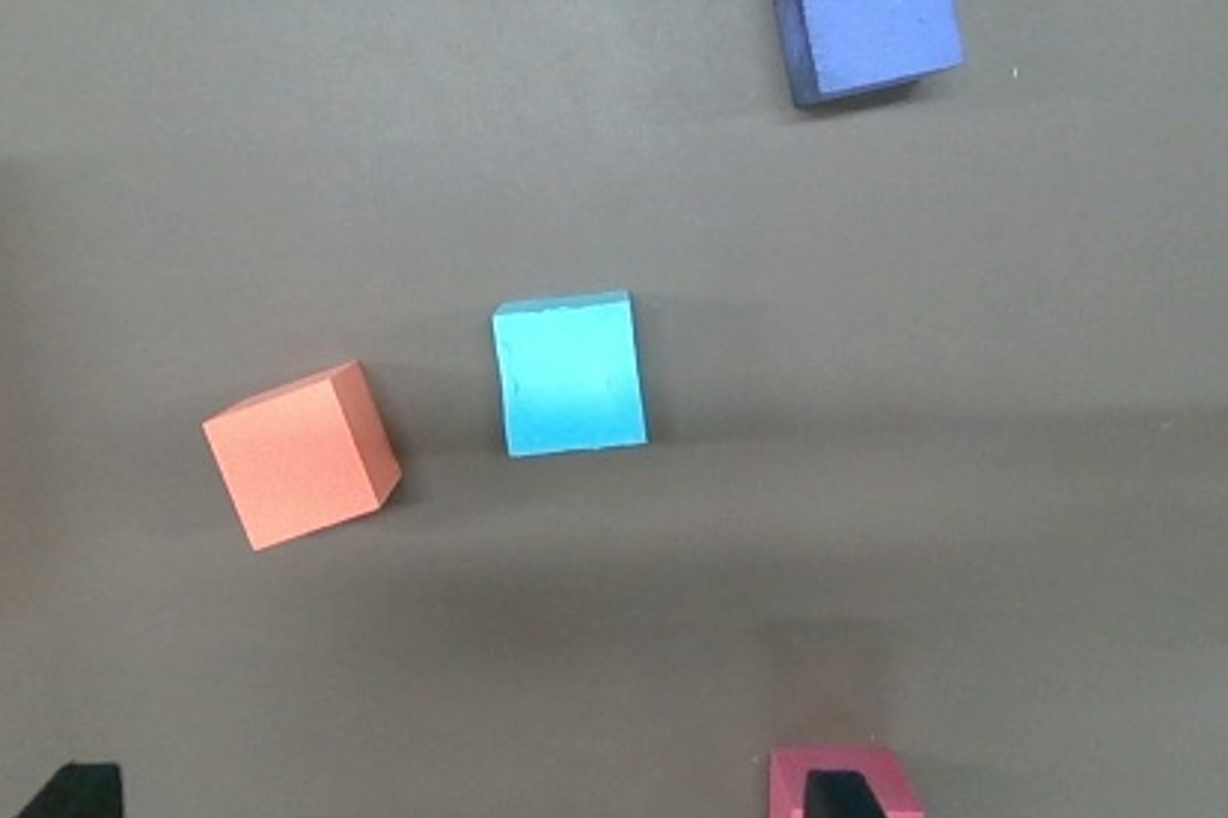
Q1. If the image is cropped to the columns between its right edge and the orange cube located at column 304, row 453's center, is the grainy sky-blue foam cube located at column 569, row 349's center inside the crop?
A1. Yes.

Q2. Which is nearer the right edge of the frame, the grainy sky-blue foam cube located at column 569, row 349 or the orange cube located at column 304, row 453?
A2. The grainy sky-blue foam cube.

